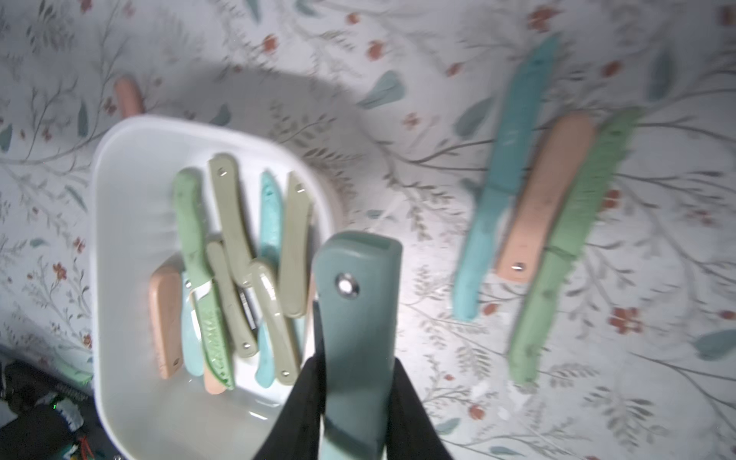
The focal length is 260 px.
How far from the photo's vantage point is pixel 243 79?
196 millimetres

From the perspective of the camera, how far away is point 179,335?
0.227 metres

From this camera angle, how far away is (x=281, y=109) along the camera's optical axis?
0.193m

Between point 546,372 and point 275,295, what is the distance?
200 millimetres

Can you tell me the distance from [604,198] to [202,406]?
1.099 feet

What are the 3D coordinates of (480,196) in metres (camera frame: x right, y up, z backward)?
(0.082, 0.018, -0.172)

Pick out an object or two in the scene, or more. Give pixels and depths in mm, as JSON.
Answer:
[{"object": "grey-teal folding fruit knife", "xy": [358, 302], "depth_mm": 70}, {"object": "teal knife", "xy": [501, 179], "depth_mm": 164}]

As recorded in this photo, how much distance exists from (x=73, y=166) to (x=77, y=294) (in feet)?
0.413

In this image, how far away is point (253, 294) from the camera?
214mm

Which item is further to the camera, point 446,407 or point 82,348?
point 82,348

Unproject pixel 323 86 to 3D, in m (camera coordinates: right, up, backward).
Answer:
(-0.024, 0.093, -0.184)

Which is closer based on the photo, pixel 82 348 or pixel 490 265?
pixel 490 265

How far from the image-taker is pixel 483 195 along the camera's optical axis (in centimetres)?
17.0

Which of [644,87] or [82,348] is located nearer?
[644,87]

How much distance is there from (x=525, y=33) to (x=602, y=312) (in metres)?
0.171

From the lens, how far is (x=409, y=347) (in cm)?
20.1

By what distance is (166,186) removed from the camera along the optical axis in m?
0.197

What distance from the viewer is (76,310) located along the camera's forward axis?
0.911 feet
